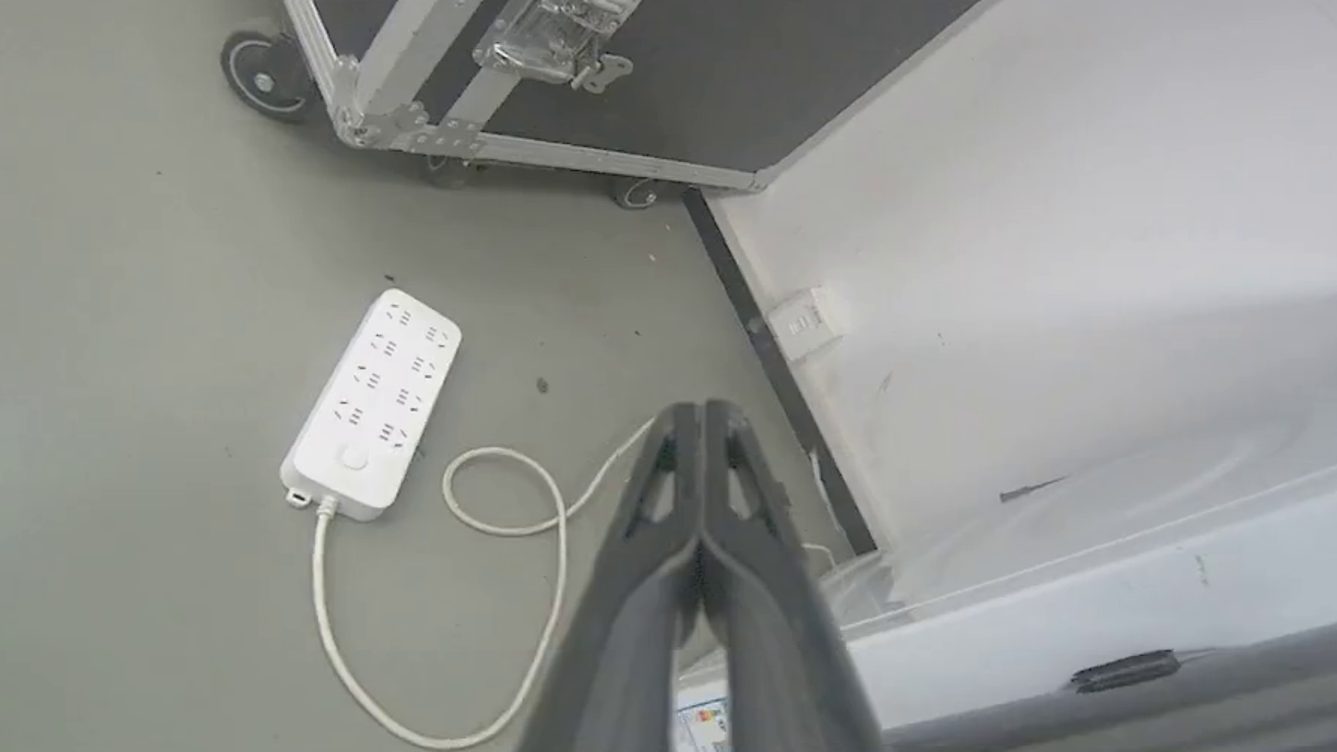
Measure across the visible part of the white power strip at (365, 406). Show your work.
Physical span ≈ 9.6 cm
Edge pixels: (325, 385), (418, 436)
Apparent span = √((418 − 325)² + (436 − 385)²) = 106 px
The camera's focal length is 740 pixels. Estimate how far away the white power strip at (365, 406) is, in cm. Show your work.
Depth = focal length × physical span / apparent span = 740 × 9.6 / 106 = 67.0 cm
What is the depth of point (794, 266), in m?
1.24
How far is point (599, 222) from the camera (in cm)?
114.8
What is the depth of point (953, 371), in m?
1.09
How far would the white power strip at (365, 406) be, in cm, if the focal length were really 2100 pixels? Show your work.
Depth = focal length × physical span / apparent span = 2100 × 9.6 / 106 = 190.2 cm
